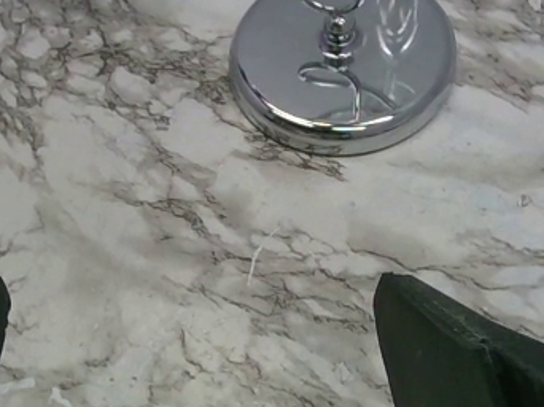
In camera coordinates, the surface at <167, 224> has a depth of 0.384 metres.
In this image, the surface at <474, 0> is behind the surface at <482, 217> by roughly 0.073 metres.
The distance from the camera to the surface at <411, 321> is 0.127 metres.
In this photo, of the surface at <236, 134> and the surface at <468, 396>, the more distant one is the surface at <236, 134>.
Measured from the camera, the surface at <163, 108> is 0.424 metres away.
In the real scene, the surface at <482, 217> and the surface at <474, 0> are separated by 0.165 metres, point to point.
